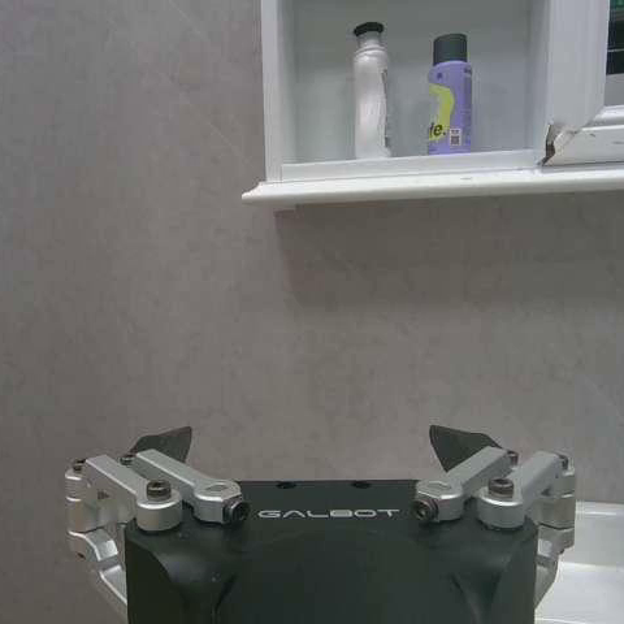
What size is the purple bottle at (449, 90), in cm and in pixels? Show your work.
True span ≈ 12.0 cm
Edge pixels: (449, 34), (449, 152)
Span in pixels = 152 - 34 = 118 px
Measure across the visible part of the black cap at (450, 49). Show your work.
True span ≈ 3.2 cm
Edge pixels: (434, 49), (467, 49)
Span in pixels = 467 - 434 = 33 px
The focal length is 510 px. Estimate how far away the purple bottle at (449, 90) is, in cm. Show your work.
Distance from the camera = focal length · true span / span in pixels = 510 · 12.0 / 118 = 51.9 cm
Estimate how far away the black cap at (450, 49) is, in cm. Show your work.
Distance from the camera = focal length · true span / span in pixels = 510 · 3.2 / 33 = 49.5 cm
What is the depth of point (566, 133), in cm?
46.1
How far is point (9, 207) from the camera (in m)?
0.74
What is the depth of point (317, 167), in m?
0.53
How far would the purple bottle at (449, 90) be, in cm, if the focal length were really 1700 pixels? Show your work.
Distance from the camera = focal length · true span / span in pixels = 1700 · 12.0 / 118 = 172.9 cm
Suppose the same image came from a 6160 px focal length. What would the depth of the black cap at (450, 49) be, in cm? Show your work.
Distance from the camera = focal length · true span / span in pixels = 6160 · 3.2 / 33 = 597.3 cm
